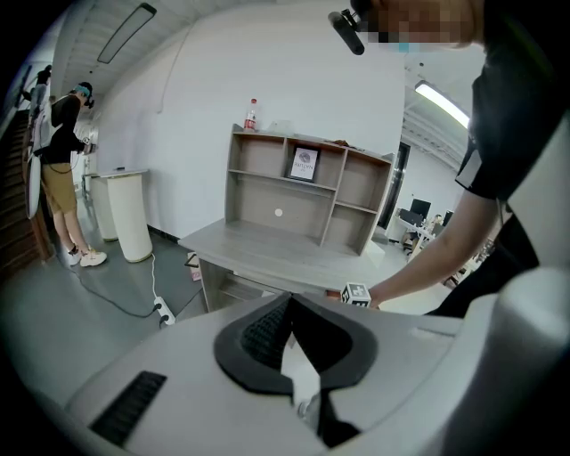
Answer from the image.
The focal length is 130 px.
Tell me how far into the scene the spot at pixel <218, 223> sits, measured from the camera.
[a] 2.949 m
[b] 0.813 m
[c] 1.549 m

b

Find the real distance, not the image one, between the desk at pixel <268, 250> and the spot at pixel <322, 232>.
[a] 0.118 m
[b] 0.201 m
[c] 0.342 m

c

Compute the depth of the spot at pixel <370, 202> in camera coordinates.
[a] 0.744 m
[b] 1.532 m

a

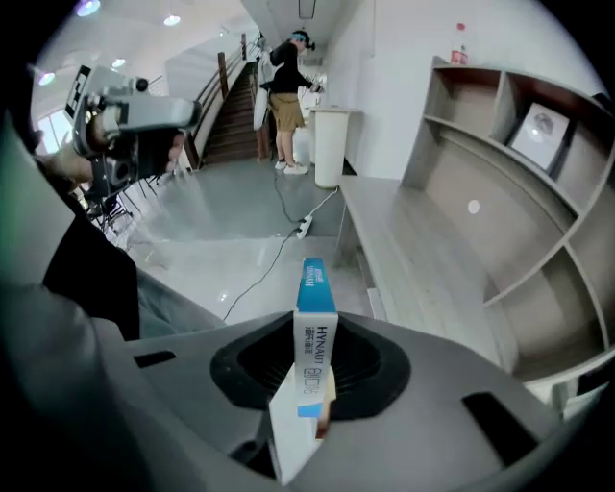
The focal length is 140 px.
Tell me how far into the scene the box at pixel <313, 327> sits, measured from the camera.
[a] 0.143 m
[b] 0.084 m

b

Find the real distance, not the image one, between the spot at pixel <210, 169> and the spot at pixel <328, 261>.
[a] 2.611 m
[b] 4.830 m

a

Compute the depth of the spot at pixel <261, 205> in camera coordinates.
[a] 0.683 m
[b] 1.288 m

b

